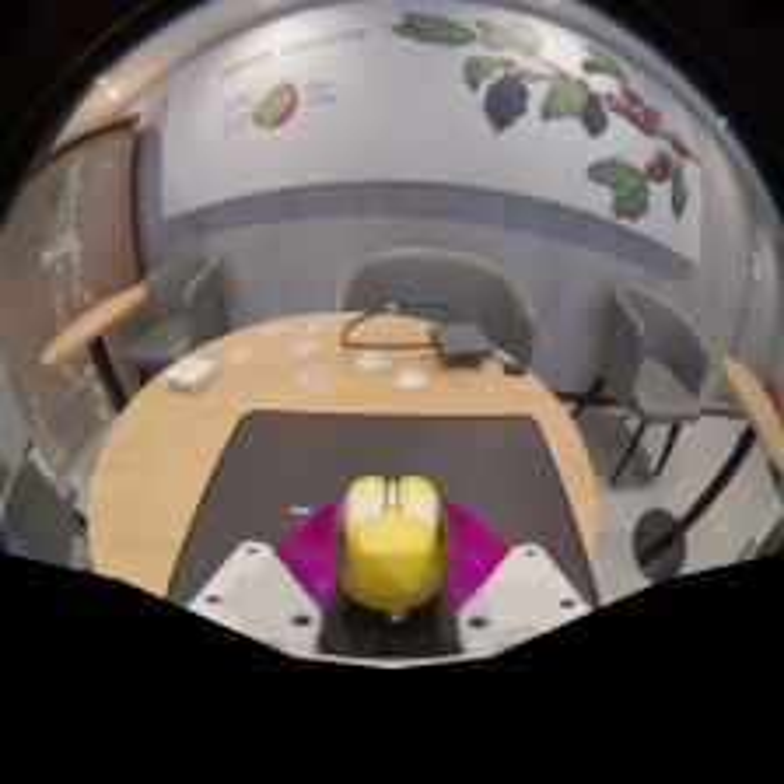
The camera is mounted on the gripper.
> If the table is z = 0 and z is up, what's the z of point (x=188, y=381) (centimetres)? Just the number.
1.7
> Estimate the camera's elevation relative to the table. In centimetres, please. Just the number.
20.6
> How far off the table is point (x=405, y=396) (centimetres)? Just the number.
0.0
